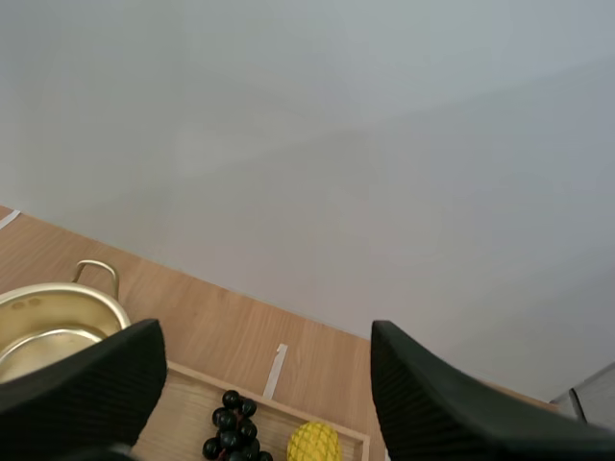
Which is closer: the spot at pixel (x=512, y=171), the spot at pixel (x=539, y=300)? The spot at pixel (x=512, y=171).
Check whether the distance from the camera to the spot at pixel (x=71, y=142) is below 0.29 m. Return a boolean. False
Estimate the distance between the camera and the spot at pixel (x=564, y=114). 0.317 m.
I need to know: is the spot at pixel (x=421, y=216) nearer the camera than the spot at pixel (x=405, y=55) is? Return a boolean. False
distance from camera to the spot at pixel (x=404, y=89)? 0.332 m.
